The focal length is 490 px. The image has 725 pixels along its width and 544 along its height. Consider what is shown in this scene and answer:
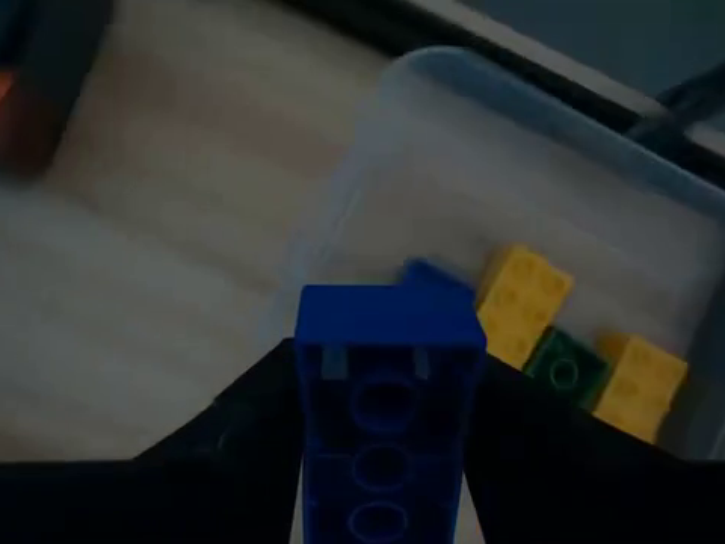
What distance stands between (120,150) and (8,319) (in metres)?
0.10

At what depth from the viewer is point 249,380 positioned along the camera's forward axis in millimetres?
82

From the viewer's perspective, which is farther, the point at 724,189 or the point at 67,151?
the point at 724,189

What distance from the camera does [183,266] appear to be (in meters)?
0.24

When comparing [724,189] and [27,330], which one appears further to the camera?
[724,189]

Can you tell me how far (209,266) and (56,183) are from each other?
8.4 cm

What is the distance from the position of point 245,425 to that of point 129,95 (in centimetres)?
22.2

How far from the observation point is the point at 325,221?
0.24 metres

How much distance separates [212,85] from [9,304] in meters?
0.15

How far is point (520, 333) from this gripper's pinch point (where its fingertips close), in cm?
13.3

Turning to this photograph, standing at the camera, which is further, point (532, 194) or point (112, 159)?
point (532, 194)

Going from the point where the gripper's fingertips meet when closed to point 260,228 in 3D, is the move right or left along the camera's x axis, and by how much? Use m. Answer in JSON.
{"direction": "left", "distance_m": 0.055}

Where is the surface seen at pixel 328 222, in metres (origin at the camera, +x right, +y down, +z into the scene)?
(-0.017, -0.024, 0.244)

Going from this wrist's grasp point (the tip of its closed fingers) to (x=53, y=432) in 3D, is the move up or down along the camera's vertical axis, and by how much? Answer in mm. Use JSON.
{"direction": "down", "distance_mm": 60}

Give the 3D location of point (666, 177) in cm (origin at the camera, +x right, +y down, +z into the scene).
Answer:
(14.7, -4.6, 24.4)

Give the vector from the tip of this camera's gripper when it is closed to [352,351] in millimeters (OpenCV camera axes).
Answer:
(-6, -6, -31)

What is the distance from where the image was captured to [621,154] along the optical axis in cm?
24.0

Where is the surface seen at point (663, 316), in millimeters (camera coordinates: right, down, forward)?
(155, 23, 260)

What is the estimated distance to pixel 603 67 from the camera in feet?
0.85

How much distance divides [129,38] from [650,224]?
0.28 meters

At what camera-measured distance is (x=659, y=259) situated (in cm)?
26.0

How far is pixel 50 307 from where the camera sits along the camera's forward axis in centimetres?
23.0

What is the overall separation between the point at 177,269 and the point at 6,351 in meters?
0.09

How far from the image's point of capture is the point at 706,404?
0.25 m

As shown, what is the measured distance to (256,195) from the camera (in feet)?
0.79
